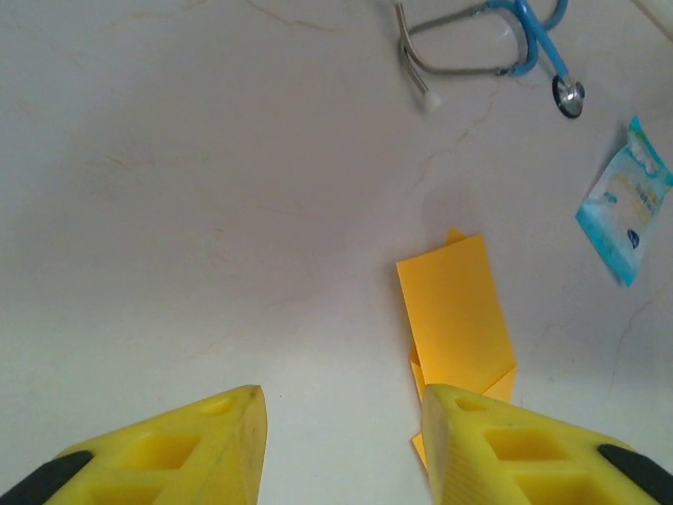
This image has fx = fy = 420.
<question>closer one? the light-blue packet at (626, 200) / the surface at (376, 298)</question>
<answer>The surface at (376, 298).</answer>
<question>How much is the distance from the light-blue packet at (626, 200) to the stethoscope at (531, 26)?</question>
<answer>Approximately 19.2 centimeters.</answer>
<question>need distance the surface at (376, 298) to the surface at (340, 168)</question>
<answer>Approximately 7.9 centimeters.</answer>
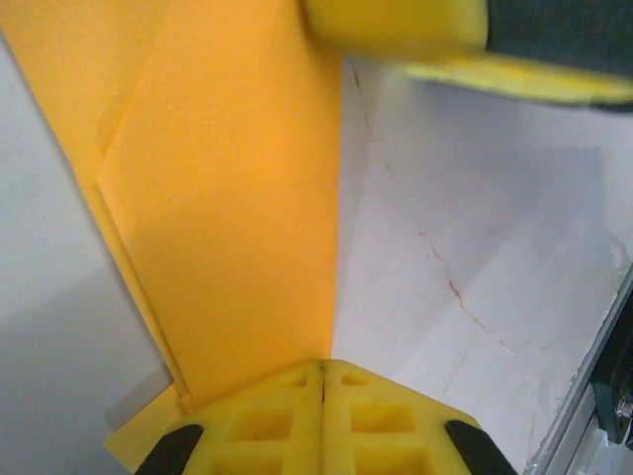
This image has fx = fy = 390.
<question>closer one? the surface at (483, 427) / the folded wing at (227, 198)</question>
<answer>The folded wing at (227, 198).</answer>
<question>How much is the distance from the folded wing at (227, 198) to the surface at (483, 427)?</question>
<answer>Approximately 14.1 centimeters.</answer>
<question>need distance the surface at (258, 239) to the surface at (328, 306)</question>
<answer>Approximately 2.6 centimeters.</answer>
